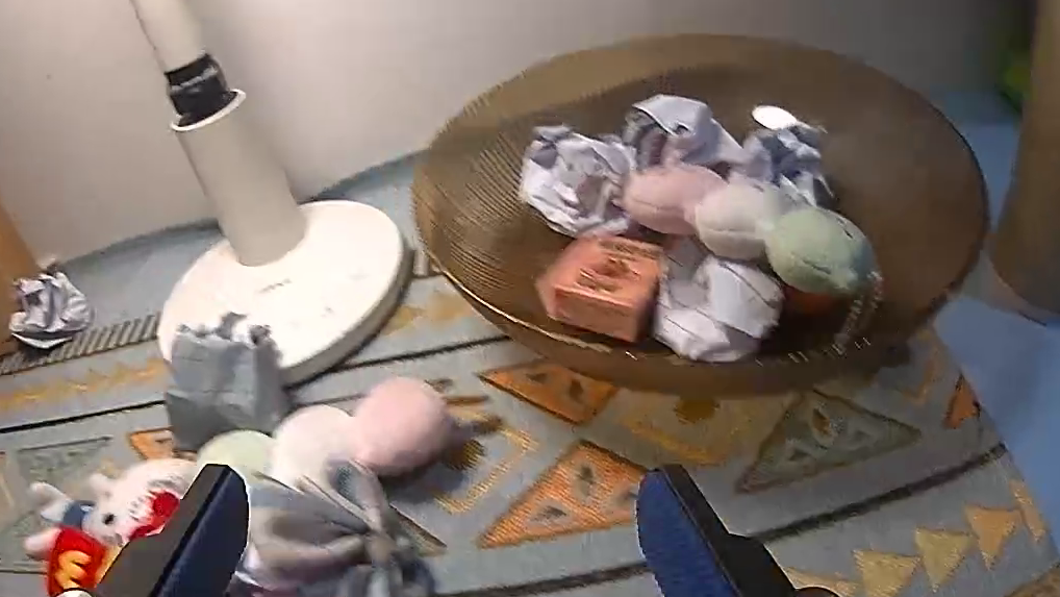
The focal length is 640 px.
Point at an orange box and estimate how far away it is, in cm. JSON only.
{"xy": [600, 283], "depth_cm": 27.7}
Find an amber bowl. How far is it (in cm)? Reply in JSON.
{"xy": [901, 171], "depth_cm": 26.2}
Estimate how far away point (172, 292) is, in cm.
39.3
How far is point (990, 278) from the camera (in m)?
0.24
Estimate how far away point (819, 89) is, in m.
0.31
